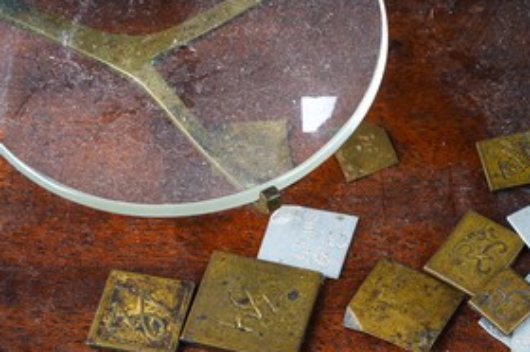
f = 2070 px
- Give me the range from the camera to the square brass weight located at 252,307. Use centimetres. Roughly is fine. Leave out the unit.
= 32
